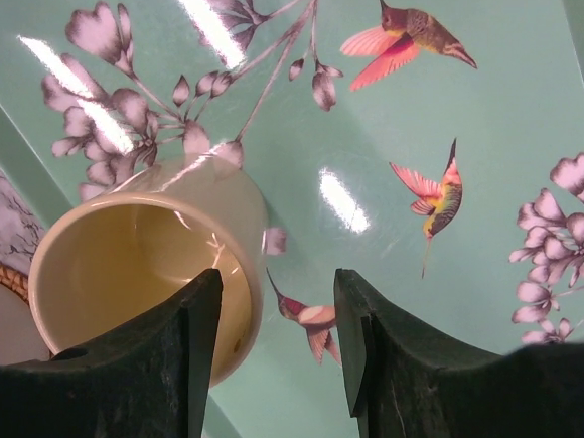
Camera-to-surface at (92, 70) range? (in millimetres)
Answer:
about 204 millimetres
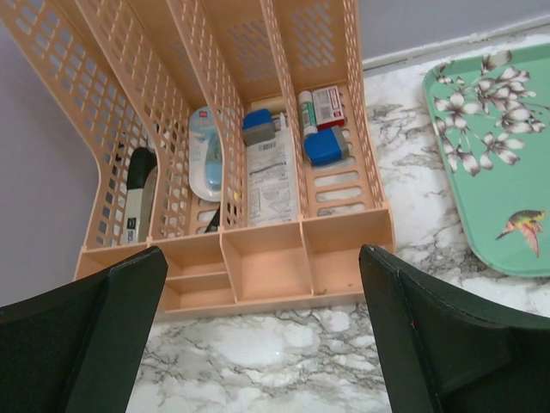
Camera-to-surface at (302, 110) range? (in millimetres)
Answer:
about 478 millimetres
